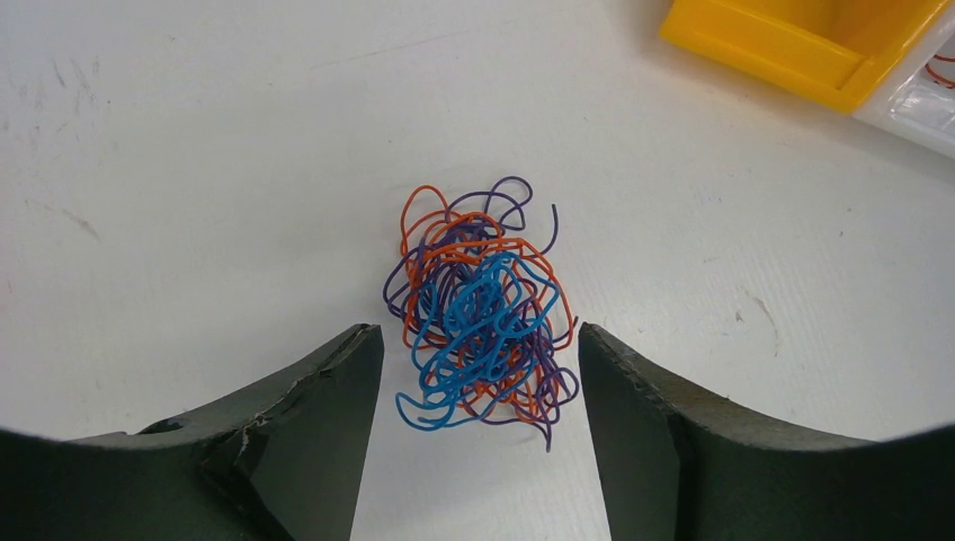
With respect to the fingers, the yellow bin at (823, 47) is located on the right.
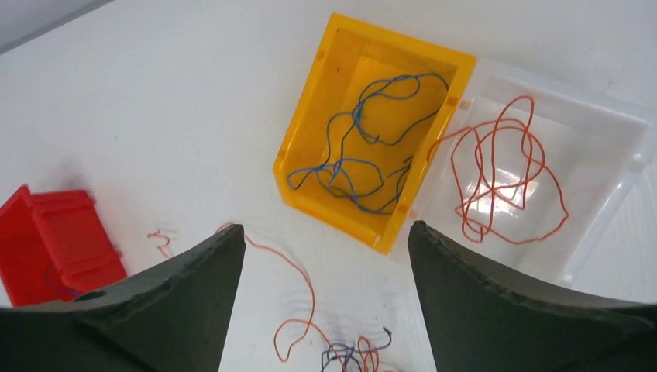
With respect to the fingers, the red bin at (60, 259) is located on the left.
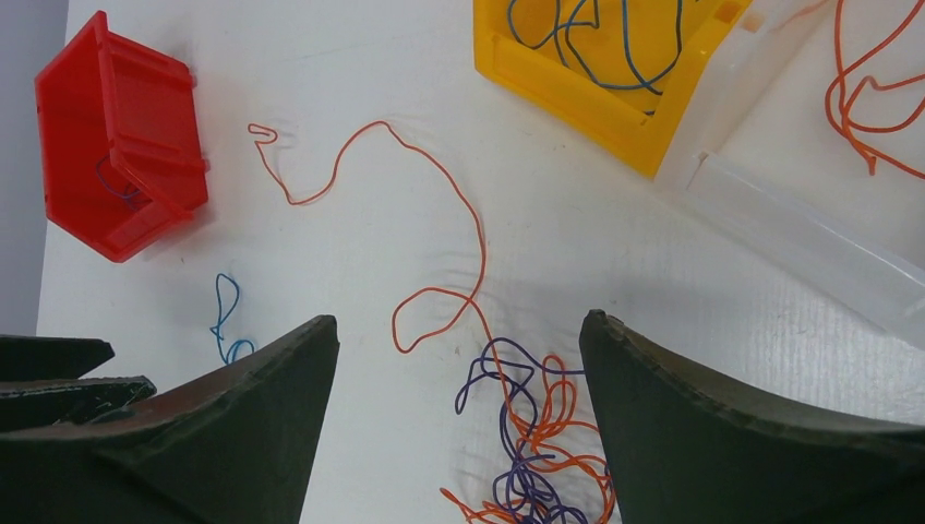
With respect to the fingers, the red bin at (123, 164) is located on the left.
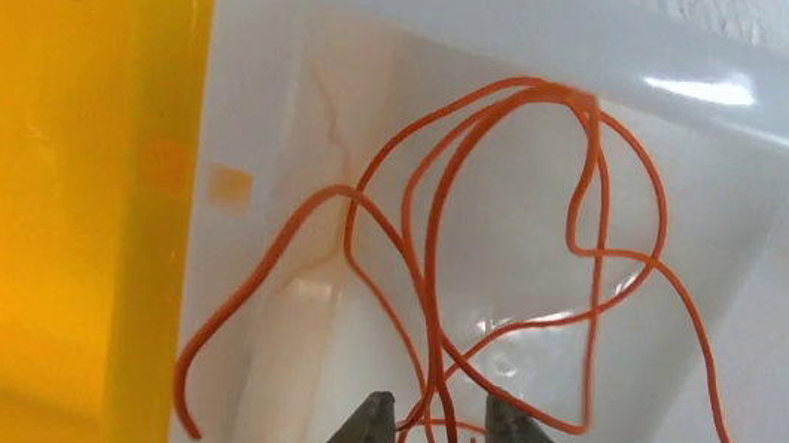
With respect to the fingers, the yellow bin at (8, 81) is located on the left.
